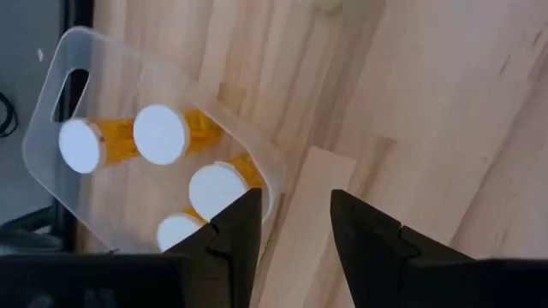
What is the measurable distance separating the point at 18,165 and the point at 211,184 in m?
0.31

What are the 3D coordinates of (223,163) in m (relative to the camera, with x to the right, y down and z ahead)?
(-0.037, 0.005, 0.195)

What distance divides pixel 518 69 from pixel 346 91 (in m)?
0.12

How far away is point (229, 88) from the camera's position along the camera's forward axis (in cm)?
25.4

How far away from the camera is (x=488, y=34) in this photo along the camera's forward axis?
0.19 metres

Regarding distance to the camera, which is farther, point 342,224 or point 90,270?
point 342,224

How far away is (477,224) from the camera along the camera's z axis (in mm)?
219

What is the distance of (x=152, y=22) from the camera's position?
263mm

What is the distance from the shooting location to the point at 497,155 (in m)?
0.21

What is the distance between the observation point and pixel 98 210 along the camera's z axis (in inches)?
12.90

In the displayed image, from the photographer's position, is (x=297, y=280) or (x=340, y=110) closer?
(x=340, y=110)

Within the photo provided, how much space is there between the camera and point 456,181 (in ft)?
0.71

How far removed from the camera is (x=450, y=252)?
62 mm

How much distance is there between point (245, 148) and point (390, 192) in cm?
13.2

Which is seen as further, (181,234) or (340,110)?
(340,110)

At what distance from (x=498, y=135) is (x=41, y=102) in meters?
0.43

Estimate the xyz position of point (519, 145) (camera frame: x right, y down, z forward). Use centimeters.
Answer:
(17.9, -0.8, 20.1)
